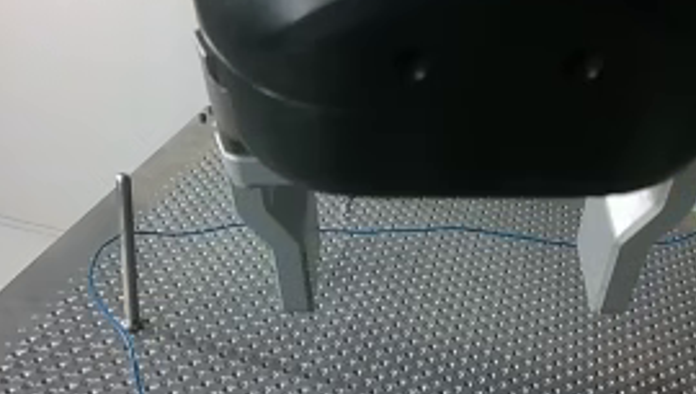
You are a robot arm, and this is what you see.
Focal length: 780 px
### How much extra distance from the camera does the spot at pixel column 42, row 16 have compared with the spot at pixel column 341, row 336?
97 cm.

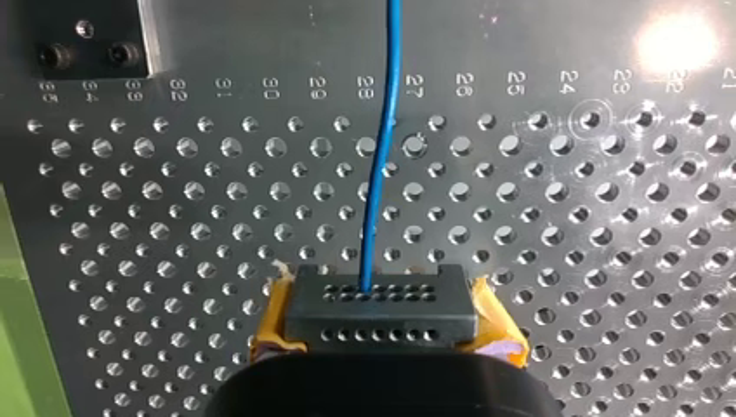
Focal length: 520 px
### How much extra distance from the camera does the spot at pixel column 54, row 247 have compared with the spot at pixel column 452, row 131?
4 cm.

